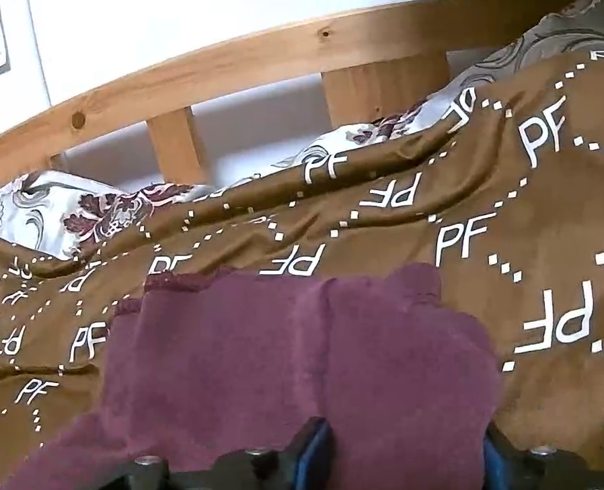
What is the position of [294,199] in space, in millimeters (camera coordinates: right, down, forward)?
(-5, -29, 323)

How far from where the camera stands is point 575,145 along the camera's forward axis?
0.659 feet

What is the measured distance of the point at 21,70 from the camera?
561mm

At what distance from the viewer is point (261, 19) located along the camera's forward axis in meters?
0.496

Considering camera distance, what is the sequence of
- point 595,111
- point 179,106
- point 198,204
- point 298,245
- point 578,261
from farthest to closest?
point 179,106
point 198,204
point 298,245
point 595,111
point 578,261

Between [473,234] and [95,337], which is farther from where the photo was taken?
[95,337]

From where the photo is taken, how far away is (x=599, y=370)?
140 mm

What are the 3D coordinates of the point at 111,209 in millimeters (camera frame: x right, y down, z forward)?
(-200, -41, 500)

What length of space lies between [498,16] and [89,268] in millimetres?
411

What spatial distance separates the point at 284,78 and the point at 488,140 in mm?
260

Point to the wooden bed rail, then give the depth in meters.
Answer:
(261,55), 0.452 meters

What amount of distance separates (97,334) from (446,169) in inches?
9.36

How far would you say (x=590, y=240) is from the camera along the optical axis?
0.173m

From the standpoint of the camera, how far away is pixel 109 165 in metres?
0.540

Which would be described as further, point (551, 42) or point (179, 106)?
point (179, 106)

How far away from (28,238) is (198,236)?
0.265m

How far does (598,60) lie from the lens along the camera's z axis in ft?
0.708

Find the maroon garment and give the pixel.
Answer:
[294,357]

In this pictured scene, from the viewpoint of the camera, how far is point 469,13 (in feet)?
1.318
